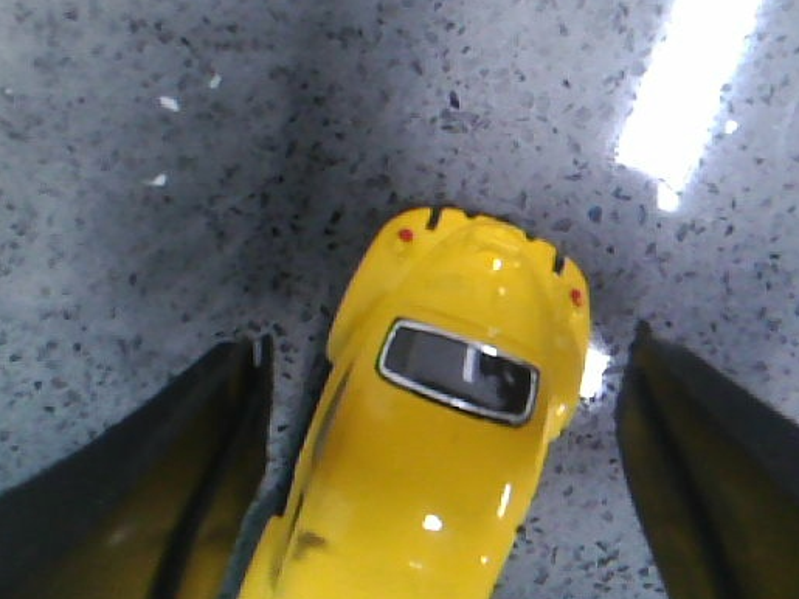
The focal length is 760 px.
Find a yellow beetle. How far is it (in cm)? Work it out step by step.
Pixel: (460, 331)
Edge pixels: (321, 402), (539, 478)
Apparent size = sqrt((539 - 321)^2 + (478 - 402)^2) = 231 px
Physical size: about 3.9 cm
Depth = focal length * physical size / apparent size = 760 * 3.9 / 231 = 12.8 cm
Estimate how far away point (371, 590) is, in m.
0.12
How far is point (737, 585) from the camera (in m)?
0.08
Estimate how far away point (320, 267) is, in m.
0.16
